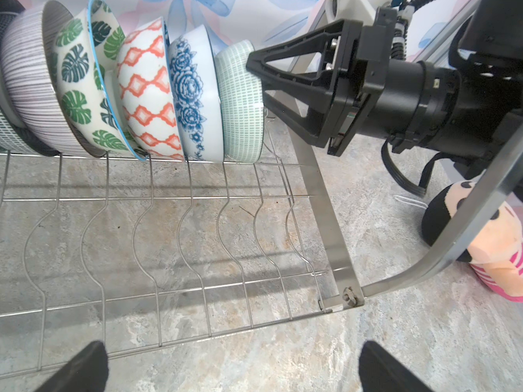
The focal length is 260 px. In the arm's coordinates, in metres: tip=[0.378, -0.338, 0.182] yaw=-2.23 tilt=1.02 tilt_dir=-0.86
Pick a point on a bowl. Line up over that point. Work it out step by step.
Bowl: at (191, 54)
Going straight down, the gripper lands at: (176, 362)
Gap right in the picture ~ -0.026 m, after correcting for the viewing angle (in raw pixels, the point is right of the landing spot)
Gap up in the picture ~ 0.200 m
Picture right, in the arm's axes = (cos(yaw), sin(yaw)) = (cos(-2.23), sin(-2.23)) = (-0.612, -0.790)
Picture up, in the arm's axes = (-sin(yaw), cos(yaw)) = (0.790, -0.612)
Move = gap right * picture right + gap up * picture up = -0.026 * (-0.612, -0.790) + 0.200 * (0.790, -0.612) = (0.174, -0.102) m
Target = tip + move = (0.378, -0.338) + (0.174, -0.102) = (0.552, -0.440) m
Distance to move = sqrt(0.174**2 + (-0.102)**2) = 0.202 m
Lined up before the move (within 0.02 m)? 0.202 >= 0.02, so no
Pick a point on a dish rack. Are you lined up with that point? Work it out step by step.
Dish rack: at (155, 254)
Going straight down, the gripper lands at: (176, 362)
Gap right in the picture ~ -0.031 m
Gap up in the picture ~ 0.090 m
Picture right, in the arm's axes = (cos(yaw), sin(yaw)) = (cos(-2.23), sin(-2.23)) = (-0.612, -0.790)
Picture up, in the arm's axes = (-sin(yaw), cos(yaw)) = (0.790, -0.612)
Move = gap right * picture right + gap up * picture up = -0.031 * (-0.612, -0.790) + 0.090 * (0.790, -0.612) = (0.090, -0.031) m
Target = tip + move = (0.378, -0.338) + (0.090, -0.031) = (0.468, -0.369) m
Distance to move = sqrt(0.090**2 + (-0.031)**2) = 0.095 m
Lined up (within 0.02 m)? 0.095 >= 0.02, so no
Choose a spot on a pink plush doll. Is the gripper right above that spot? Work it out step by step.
Pink plush doll: at (509, 263)
Going straight down, the gripper lands at: (176, 362)
Gap right in the picture ~ 0.409 m
Gap up in the picture ~ 0.101 m
Picture right, in the arm's axes = (cos(yaw), sin(yaw)) = (cos(-2.23), sin(-2.23)) = (-0.612, -0.790)
Picture up, in the arm's axes = (-sin(yaw), cos(yaw)) = (0.790, -0.612)
Move = gap right * picture right + gap up * picture up = 0.409 * (-0.612, -0.790) + 0.101 * (0.790, -0.612) = (-0.171, -0.385) m
Target = tip + move = (0.378, -0.338) + (-0.171, -0.385) = (0.207, -0.723) m
Distance to move = sqrt((-0.171)**2 + (-0.385)**2) = 0.421 m
Lined up (within 0.02 m)? 0.421 >= 0.02, so no
